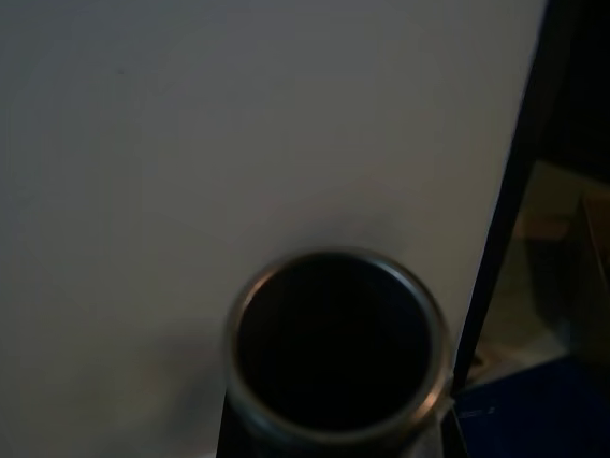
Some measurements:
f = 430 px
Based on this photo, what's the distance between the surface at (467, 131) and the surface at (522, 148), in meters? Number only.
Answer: 0.072
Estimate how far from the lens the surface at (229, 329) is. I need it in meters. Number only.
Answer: 0.076
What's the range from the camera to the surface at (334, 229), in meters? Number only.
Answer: 0.424
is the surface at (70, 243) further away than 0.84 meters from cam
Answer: No.
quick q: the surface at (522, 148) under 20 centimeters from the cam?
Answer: No.
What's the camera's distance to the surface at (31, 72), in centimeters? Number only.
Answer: 25.6
